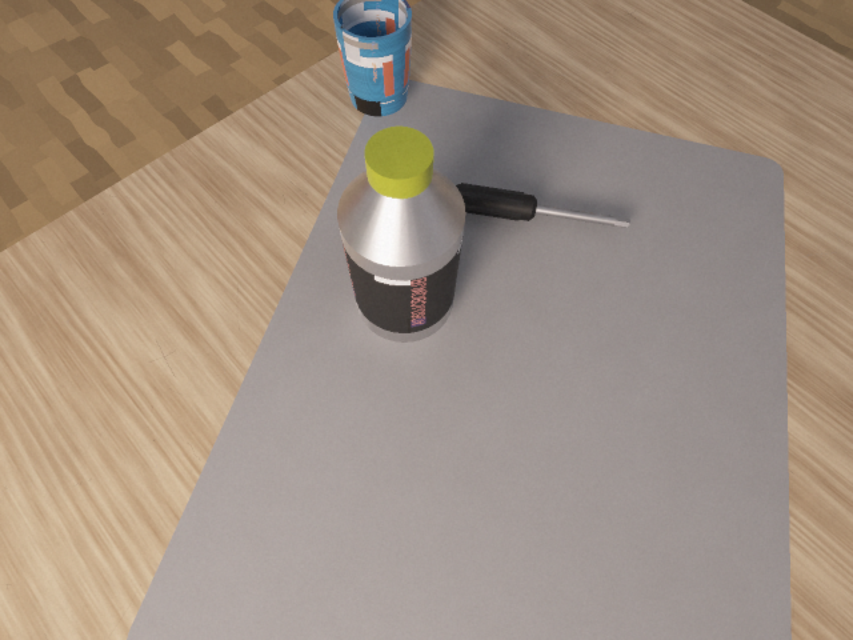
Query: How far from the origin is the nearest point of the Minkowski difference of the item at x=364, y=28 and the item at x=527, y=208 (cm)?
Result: 9.4
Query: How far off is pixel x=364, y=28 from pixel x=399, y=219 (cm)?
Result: 24.2
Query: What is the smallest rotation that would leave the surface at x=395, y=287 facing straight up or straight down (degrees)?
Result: 90
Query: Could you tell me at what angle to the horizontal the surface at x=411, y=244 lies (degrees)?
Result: 54
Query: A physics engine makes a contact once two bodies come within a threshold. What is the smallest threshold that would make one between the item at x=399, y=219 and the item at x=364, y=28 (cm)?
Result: 12.9
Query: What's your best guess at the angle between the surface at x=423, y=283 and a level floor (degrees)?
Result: 90
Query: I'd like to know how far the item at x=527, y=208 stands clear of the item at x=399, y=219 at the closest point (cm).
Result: 4.3
